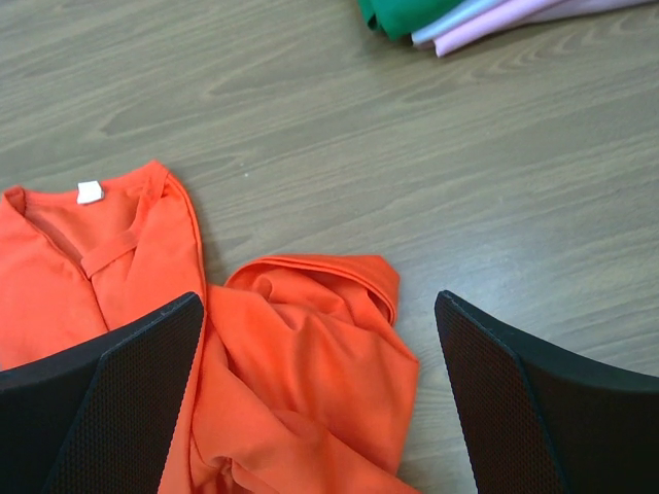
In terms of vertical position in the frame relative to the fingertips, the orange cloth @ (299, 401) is further down.
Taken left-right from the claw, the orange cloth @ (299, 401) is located 0.5in to the left.
